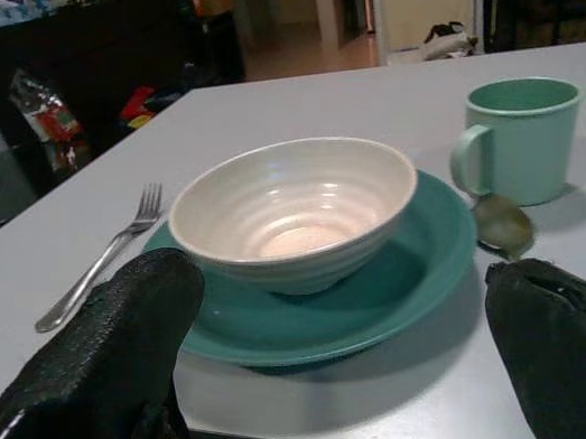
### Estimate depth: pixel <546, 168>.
approximately 12.8in

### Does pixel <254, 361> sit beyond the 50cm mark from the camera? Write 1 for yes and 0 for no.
0

